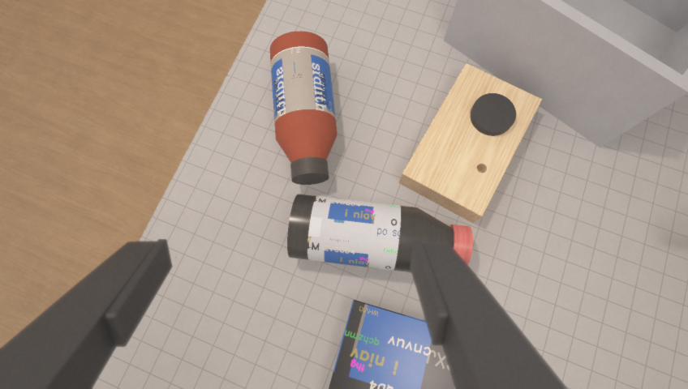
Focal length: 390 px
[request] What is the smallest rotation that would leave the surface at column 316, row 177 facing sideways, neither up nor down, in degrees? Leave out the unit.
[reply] 1
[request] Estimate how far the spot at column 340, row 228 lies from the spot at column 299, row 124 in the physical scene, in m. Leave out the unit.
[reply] 0.086
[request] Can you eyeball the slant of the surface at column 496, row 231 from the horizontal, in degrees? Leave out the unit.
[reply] 0
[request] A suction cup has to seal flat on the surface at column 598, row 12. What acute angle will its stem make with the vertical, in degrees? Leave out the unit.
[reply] 0
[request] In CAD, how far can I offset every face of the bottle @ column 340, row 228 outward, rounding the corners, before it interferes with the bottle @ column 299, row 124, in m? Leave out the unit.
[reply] 0.012
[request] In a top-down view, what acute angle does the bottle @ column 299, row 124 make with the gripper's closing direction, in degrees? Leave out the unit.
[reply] 84
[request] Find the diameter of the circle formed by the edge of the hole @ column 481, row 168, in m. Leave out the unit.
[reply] 0.008
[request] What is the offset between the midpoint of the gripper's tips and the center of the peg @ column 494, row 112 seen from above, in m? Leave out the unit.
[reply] 0.186
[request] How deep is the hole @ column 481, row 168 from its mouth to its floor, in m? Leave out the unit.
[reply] 0.012
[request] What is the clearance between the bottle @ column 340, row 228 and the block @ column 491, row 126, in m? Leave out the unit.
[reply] 0.012
